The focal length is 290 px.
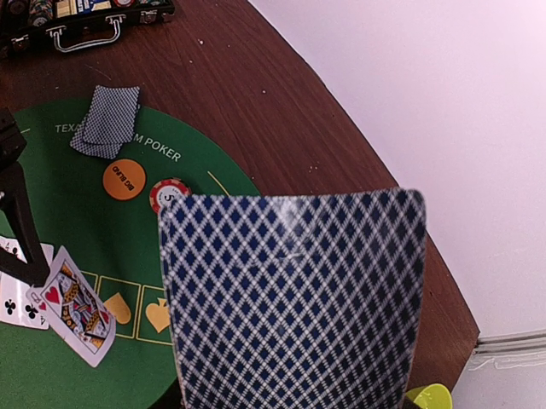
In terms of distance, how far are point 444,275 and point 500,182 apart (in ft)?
0.648

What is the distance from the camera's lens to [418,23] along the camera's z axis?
33.6 cm

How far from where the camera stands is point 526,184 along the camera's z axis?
12.41 inches

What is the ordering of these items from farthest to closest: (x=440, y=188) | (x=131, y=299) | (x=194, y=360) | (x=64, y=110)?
(x=440, y=188) → (x=64, y=110) → (x=131, y=299) → (x=194, y=360)

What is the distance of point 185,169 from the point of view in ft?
1.063

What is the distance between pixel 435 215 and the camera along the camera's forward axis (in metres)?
0.455

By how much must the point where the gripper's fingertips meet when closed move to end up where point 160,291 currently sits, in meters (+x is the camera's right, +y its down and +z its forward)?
(-0.118, 0.035, 0.172)

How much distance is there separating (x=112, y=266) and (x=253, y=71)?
0.354 meters

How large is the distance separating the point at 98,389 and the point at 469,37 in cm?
60.3

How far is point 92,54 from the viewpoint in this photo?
0.323 m

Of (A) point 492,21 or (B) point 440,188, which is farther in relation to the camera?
(B) point 440,188

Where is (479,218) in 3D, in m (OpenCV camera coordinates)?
(0.332, 0.027, 0.397)

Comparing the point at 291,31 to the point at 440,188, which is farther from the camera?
the point at 291,31

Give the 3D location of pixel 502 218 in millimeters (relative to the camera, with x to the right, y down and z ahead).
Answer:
(358, 26, 364)

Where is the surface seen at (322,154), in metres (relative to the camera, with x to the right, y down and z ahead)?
(0.068, -0.071, 0.428)

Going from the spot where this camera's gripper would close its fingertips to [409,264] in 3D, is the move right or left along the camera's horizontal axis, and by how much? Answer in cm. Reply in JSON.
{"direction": "right", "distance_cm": 2.7}

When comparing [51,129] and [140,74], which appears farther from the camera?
[140,74]

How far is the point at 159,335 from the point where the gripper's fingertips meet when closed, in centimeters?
20.8

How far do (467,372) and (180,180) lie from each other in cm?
62.4

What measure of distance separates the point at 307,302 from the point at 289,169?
13.31 inches

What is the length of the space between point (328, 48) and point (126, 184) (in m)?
0.404

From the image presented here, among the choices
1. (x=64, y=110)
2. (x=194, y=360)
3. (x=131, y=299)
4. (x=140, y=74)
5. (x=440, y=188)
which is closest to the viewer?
(x=194, y=360)

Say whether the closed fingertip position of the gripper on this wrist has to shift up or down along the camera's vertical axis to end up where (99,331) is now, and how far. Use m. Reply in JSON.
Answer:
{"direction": "down", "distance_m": 0.045}

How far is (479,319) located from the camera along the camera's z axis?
0.452 metres

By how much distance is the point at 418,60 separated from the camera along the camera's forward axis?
1.200ft

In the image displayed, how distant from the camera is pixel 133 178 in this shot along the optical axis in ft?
0.949

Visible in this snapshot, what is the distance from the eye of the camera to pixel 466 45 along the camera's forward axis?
11.90 inches
